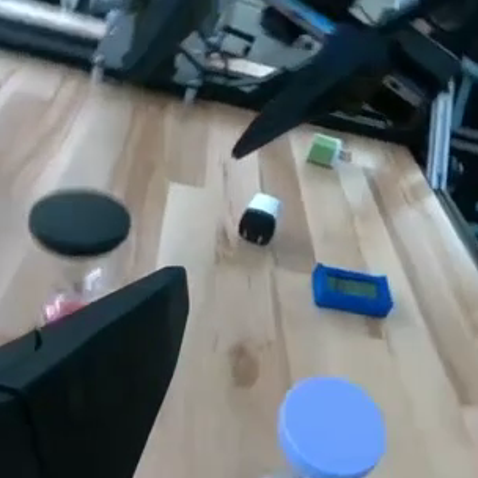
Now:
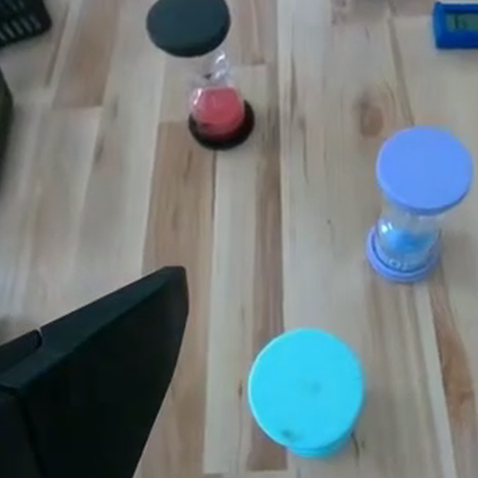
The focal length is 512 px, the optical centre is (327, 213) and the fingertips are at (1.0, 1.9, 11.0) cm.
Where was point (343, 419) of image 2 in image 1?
out of view
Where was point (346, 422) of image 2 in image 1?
out of view
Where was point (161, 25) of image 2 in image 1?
[47, 218]
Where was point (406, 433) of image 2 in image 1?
out of view
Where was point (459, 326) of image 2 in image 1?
out of view
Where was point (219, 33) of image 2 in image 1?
[113, 238]
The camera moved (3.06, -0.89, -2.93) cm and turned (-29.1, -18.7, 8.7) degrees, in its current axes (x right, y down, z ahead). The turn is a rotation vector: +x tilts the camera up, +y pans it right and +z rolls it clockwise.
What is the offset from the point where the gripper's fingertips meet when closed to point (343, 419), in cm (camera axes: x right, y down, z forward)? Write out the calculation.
Match in image 1: out of view, so can't triangulate
Estimated depth ≈ 18.8 cm
Right of the camera = (x − centre x) × depth / focal length = (343 − 327) × 18.8 / 512 = 0.6 cm
Down from the camera = (y − centre y) × depth / focal length = (419 − 213) × 18.8 / 512 = 7.6 cm
From the fingertips = (right, down, depth) − fingertips = (0.6, 7.6, 18.8) − (1.0, 1.9, 11.0) = (-0.4, 5.7, 7.8) cm
Would closing now pinch that exact spot? no
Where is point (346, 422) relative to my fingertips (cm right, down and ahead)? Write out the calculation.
Match in image 1: out of view, so can't triangulate
Estimated depth ≈ 18.8 cm
Right of the camera = (x − centre x) × depth / focal length = (346 − 327) × 18.8 / 512 = 0.7 cm
Down from the camera = (y − centre y) × depth / focal length = (422 − 213) × 18.8 / 512 = 7.7 cm
From the fingertips = (right, down, depth) − fingertips = (0.7, 7.7, 18.8) − (1.0, 1.9, 11.0) = (-0.3, 5.8, 7.8) cm
Would closing now pinch that exact spot? no
